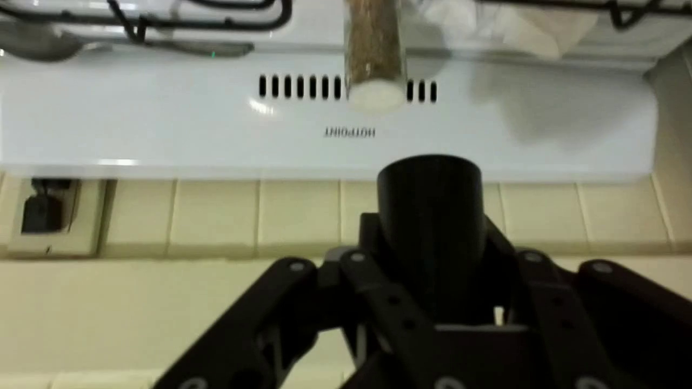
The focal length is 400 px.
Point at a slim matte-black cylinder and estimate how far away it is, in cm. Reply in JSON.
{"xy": [428, 184], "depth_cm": 14.3}
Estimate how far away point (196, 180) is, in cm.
38.7
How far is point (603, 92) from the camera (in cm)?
36.6
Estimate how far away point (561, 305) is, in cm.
9.5
